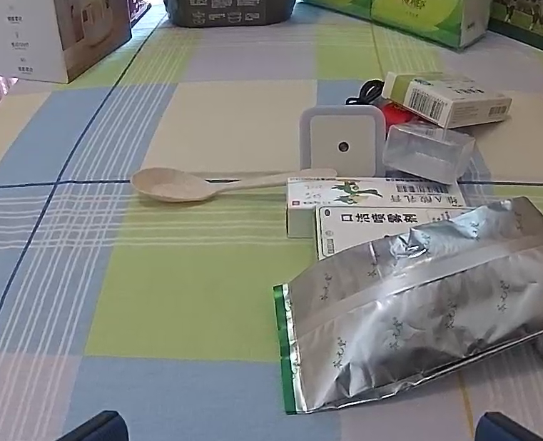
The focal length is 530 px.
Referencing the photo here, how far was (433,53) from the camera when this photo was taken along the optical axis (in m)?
0.60

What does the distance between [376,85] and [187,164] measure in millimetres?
201

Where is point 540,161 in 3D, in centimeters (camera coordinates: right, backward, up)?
(24.0, -43.5, 5.9)

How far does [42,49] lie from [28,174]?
0.623 feet

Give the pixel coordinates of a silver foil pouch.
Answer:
(446, 301)

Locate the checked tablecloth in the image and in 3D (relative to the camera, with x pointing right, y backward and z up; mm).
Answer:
(42, 290), at (-154, -331, -43)

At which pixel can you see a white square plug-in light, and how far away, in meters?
(339,140), 0.391 meters

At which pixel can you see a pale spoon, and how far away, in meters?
(199, 183), 0.407 meters

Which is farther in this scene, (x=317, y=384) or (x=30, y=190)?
(x=30, y=190)

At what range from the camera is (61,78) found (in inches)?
21.93

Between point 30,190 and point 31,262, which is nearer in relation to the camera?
point 31,262

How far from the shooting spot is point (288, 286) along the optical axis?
0.31 m

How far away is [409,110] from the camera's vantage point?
44.5 centimetres

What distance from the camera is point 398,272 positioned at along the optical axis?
0.880ft

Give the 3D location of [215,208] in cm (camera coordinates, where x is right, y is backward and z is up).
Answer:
(-4.2, -39.2, 1.0)

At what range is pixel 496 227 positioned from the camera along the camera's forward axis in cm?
27.4

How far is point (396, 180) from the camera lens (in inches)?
14.77

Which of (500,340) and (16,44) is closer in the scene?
(500,340)

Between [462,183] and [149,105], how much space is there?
303mm

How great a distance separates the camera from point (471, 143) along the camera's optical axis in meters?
0.40

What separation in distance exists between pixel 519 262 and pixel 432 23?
44.2 cm

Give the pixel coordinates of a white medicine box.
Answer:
(367, 226)

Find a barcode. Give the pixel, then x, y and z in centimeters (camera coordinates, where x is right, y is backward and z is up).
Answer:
(427,105), at (12.7, -42.3, 9.7)
